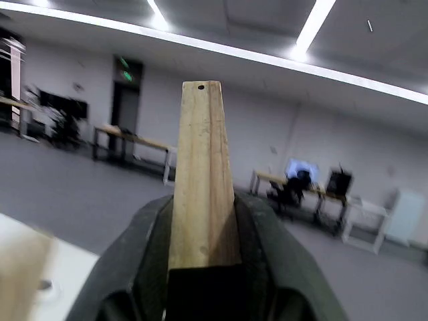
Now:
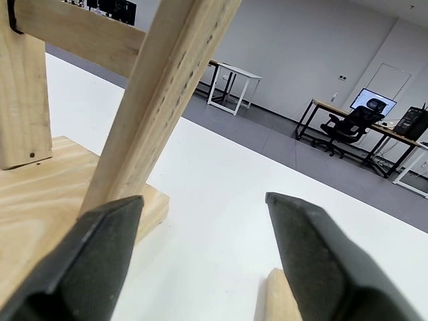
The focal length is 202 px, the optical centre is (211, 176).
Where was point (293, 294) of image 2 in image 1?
on the gripper
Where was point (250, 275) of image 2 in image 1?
out of view
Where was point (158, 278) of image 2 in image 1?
out of view
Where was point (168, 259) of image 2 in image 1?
out of view
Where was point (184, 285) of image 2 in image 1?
out of view
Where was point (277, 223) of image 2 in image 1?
on the gripper
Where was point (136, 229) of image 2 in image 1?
on the gripper
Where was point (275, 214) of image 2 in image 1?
on the gripper
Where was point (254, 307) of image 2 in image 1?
out of view
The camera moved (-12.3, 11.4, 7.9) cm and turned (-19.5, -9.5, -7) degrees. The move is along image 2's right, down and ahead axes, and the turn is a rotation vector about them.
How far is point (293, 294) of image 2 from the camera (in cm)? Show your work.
Same point in image 1: it moves with the camera, so can't triangulate
Depth ≈ 7.6 cm
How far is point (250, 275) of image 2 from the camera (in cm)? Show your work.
Same point in image 1: out of view, so can't triangulate
Depth ≈ 19.1 cm
